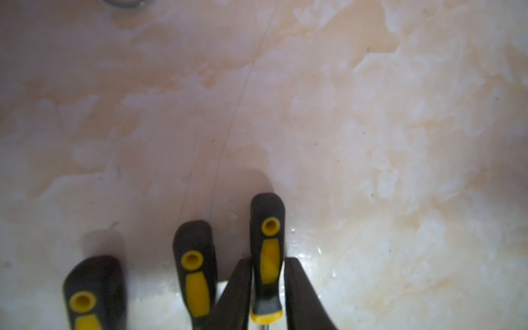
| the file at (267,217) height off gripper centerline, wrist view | 0.03 m up |
